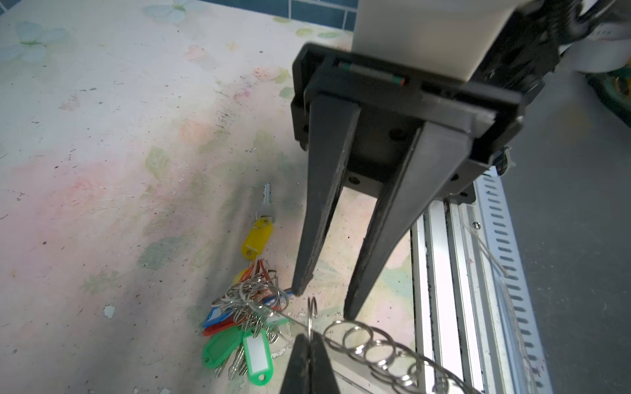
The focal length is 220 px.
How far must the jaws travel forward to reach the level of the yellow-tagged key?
157 millimeters
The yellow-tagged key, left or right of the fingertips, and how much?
54 millimeters to the left
